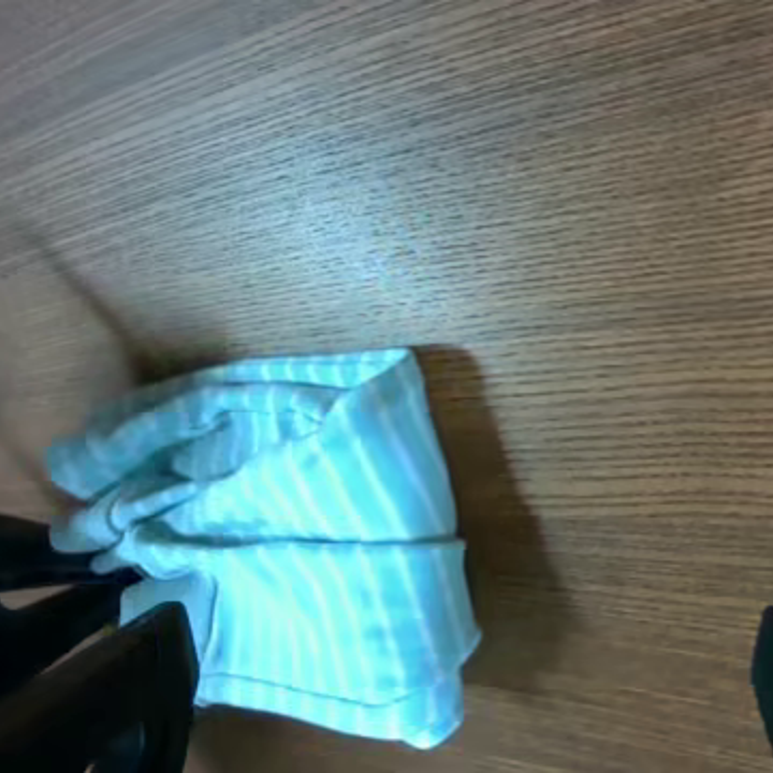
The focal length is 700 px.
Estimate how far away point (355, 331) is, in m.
0.21
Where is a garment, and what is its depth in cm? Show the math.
Position in the image: (256, 471)
Opposite edges: (226, 366), (287, 715)
Size in the image = √((287 - 226)² + (715 - 366)²) = 354 px
Actual size ≈ 11.2 cm
Depth = focal length × actual size / size in the image = 700 × 11.2 / 354 = 22.1 cm
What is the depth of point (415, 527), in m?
0.20
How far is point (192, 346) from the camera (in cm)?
24.7
